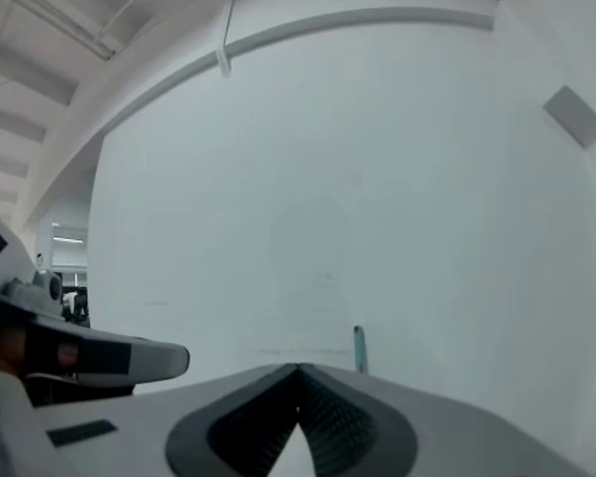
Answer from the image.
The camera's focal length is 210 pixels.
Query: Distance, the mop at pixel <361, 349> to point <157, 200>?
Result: 88.4 centimetres
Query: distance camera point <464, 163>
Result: 46.3 centimetres
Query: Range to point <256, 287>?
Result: 56.9 centimetres
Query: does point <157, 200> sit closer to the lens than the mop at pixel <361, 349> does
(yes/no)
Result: no
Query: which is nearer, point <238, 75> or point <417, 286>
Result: point <417, 286>
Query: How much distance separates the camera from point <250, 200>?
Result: 61.5 centimetres
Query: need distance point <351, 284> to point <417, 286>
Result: 16.4 centimetres
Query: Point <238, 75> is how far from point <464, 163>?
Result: 86.9 centimetres
